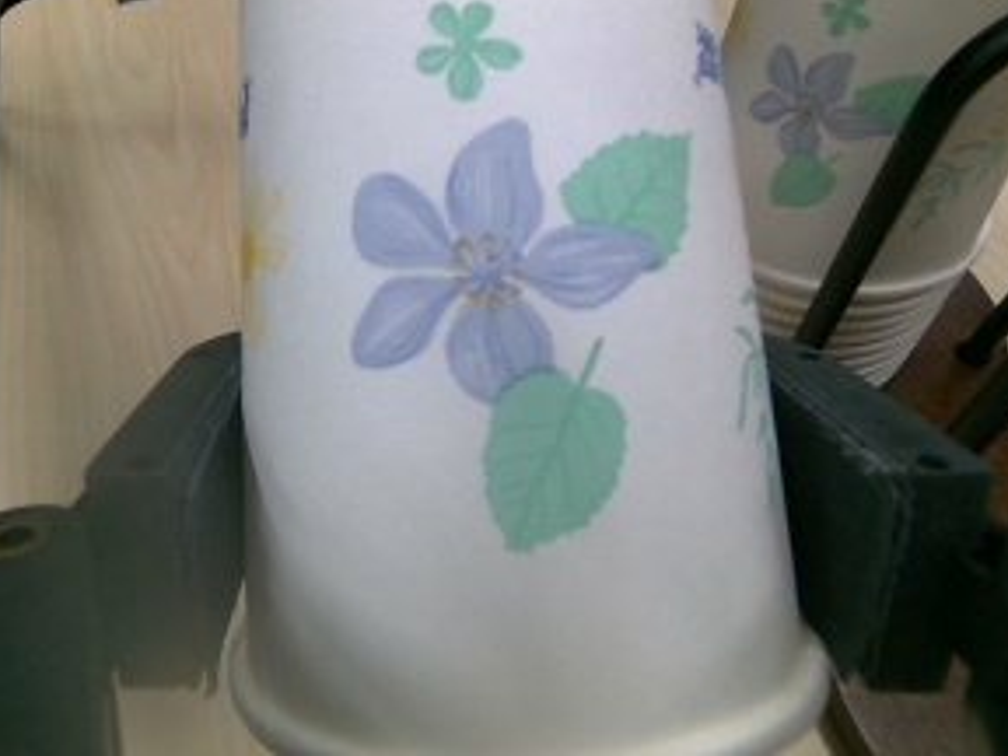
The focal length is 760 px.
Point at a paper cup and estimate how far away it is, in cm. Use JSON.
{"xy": [519, 589], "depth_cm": 5.5}
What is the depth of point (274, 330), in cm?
6.4
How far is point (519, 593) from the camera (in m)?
0.055
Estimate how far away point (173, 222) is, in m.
0.281
